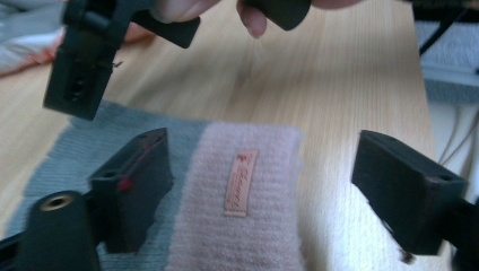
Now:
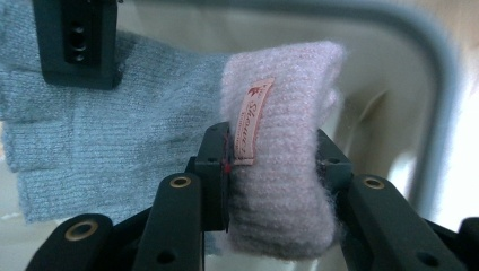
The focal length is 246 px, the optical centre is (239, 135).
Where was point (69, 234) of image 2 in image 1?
on the gripper
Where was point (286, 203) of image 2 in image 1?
moved
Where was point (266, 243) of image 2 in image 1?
out of view
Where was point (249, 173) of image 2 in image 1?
moved
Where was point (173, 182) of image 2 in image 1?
on the gripper
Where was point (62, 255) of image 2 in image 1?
on the gripper
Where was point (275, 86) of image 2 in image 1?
moved
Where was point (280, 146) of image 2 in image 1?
moved
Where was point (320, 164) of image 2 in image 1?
moved
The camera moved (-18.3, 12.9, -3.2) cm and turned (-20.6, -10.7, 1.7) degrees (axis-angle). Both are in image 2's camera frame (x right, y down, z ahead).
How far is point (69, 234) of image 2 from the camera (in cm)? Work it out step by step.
Same point in image 1: it moves with the camera, so can't triangulate
Depth ≈ 5.5 cm
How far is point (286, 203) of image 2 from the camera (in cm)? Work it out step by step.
Same point in image 1: it moved, so can't triangulate
Depth ≈ 7.5 cm
